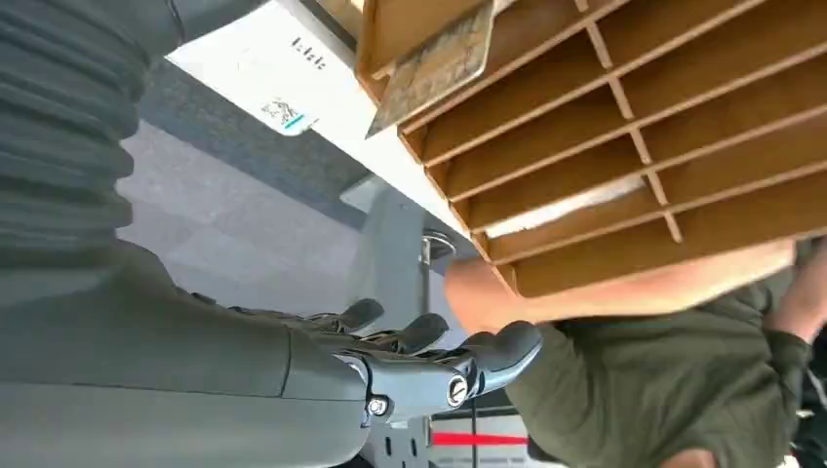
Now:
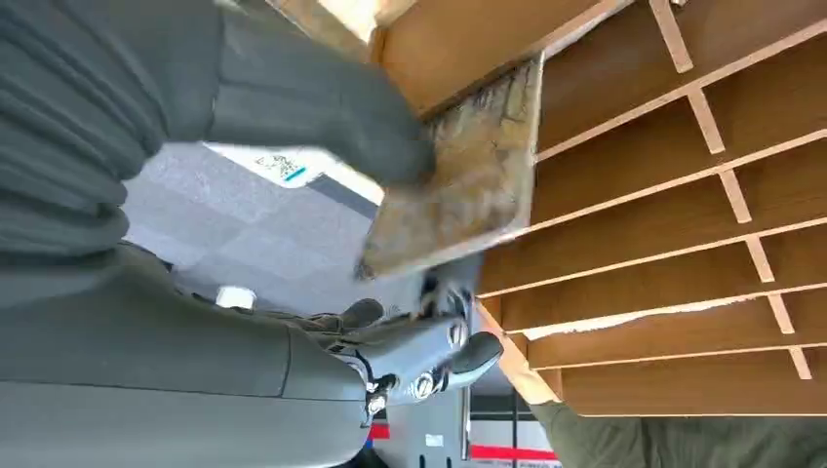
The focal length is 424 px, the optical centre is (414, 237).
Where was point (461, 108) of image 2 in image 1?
[440, 38]
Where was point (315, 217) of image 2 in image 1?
[272, 216]
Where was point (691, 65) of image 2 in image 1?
[588, 6]
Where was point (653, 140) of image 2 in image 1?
[569, 66]
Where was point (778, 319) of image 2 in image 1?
[655, 191]
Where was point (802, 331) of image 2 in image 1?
[670, 200]
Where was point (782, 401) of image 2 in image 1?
[664, 258]
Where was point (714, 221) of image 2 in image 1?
[608, 121]
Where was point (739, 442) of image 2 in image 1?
[663, 378]
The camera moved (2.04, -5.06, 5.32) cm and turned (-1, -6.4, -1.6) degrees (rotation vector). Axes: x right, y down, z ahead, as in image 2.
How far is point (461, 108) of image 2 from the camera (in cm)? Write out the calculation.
In image 1: (440, 38)
Lens distortion: small
With the camera's turn undone = (440, 38) rotated by (1, 6.4, 1.6) degrees = (494, 28)
Parallax in y = 28 - 108 = -80 px
Pixels from centre = 28 - 237 = -209 px
Depth = (focal length * move down - pixels from centre * move ahead) / parallax = (424 * (-5.06) - (-209) * 5.32) / (-80) = (-2145.44 - (-1111.88)) / (-80) = -1033.56 / (-80) = 12.9 cm
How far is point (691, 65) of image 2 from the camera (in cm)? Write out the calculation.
In image 1: (588, 6)
Lens distortion: small
With the camera's turn undone = (588, 6) rotated by (1, 6.4, 1.6) degrees = (655, -11)
Parallax in y = -11 - 65 = -76 px
Pixels from centre = -11 - 237 = -248 px
Depth = (focal length * move down - pixels from centre * move ahead) / parallax = (424 * (-5.06) - (-248) * 5.32) / (-76) = (-2145.44 - (-1319.36)) / (-76) = -826.08 / (-76) = 10.9 cm
